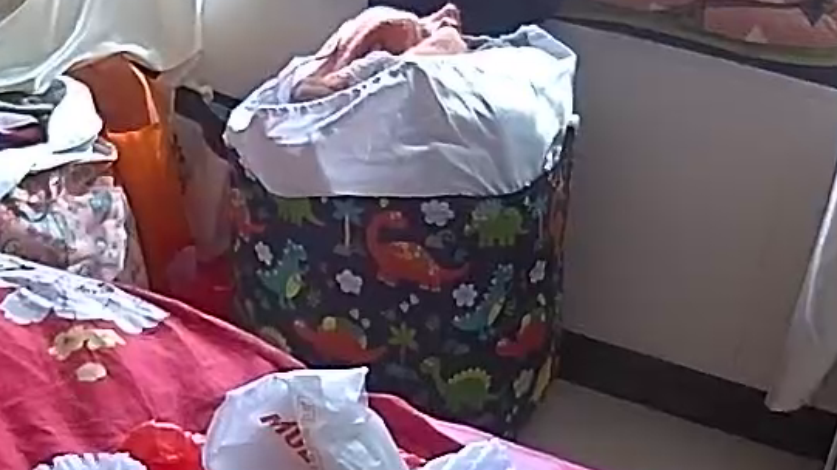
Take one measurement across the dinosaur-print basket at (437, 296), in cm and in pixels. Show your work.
True size: about 50.5 cm
Opposite edges: (236, 298), (562, 284)
Apparent size = sqrt((562 - 236)^2 + (298 - 284)^2) = 326 px
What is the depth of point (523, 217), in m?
1.313
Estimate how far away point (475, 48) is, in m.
1.385
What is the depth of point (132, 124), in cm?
171.3
